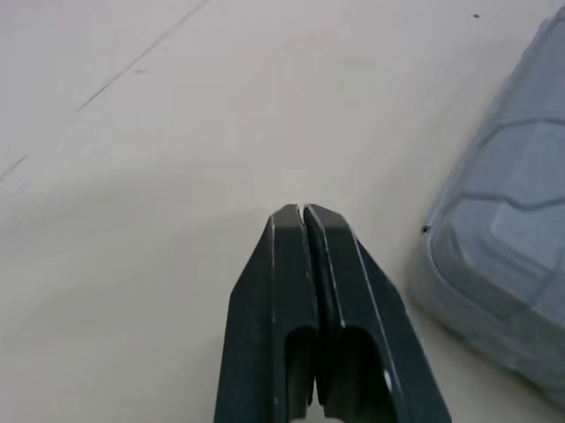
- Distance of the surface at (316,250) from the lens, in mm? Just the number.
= 70
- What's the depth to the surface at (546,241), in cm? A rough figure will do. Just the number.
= 8
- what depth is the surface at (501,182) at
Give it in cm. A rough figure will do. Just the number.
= 10
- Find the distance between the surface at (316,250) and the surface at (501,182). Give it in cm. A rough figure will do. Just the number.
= 6
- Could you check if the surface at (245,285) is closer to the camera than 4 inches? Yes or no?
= Yes.
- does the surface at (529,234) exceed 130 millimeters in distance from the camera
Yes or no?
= No.
